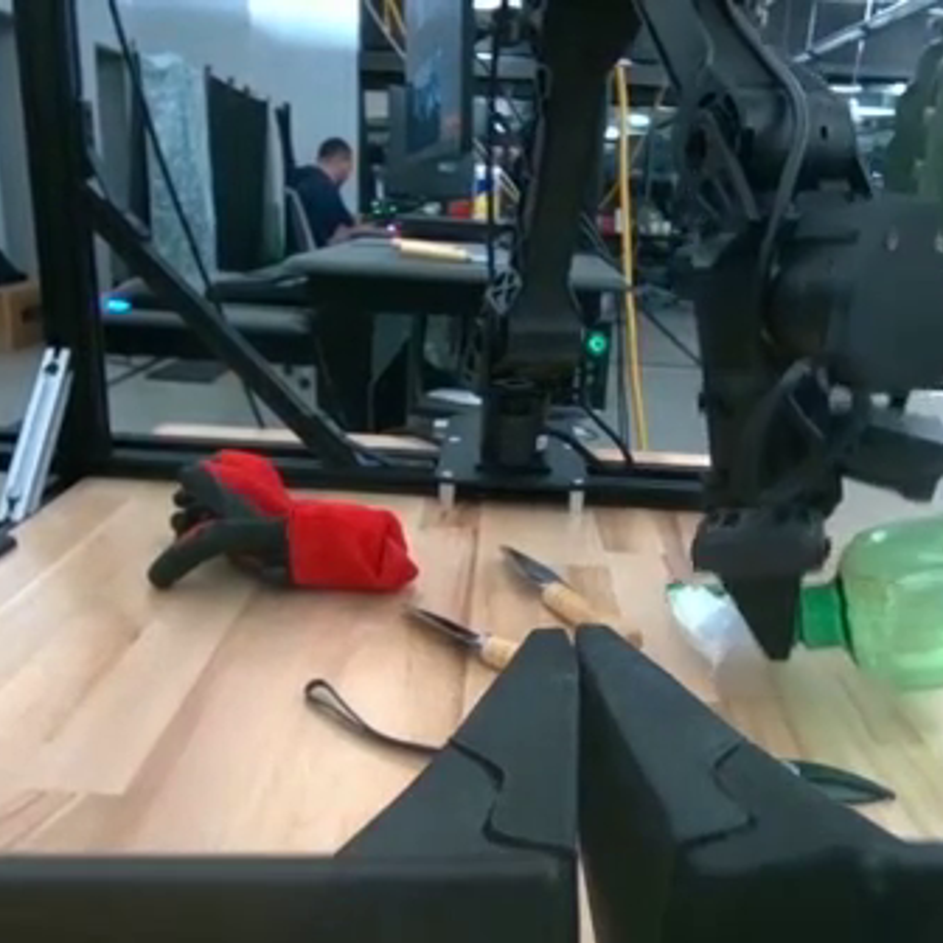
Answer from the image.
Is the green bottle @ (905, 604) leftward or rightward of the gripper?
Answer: right
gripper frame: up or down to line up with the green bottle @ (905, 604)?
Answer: down
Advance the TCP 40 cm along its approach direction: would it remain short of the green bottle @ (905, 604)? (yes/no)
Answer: no
